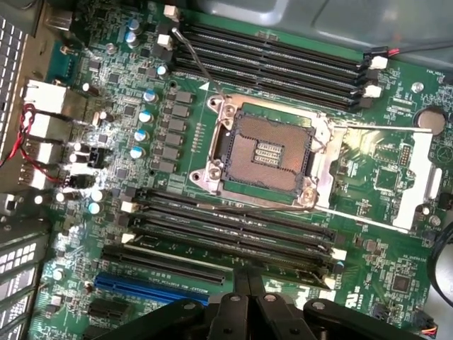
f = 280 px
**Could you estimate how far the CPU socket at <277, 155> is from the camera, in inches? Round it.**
Approximately 8 in.

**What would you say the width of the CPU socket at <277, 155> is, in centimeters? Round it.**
Approximately 9 cm.

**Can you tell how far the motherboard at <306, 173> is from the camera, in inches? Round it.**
Approximately 8 in.

